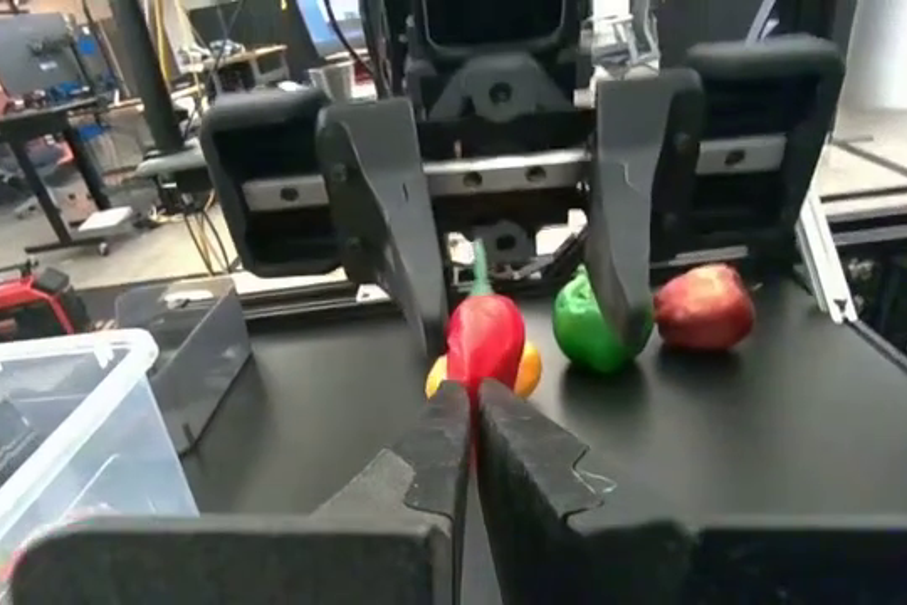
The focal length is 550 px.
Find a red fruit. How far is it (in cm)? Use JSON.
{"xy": [706, 313], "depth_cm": 44.2}
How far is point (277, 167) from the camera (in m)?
0.180
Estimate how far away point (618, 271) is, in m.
0.121
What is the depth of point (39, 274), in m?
2.450
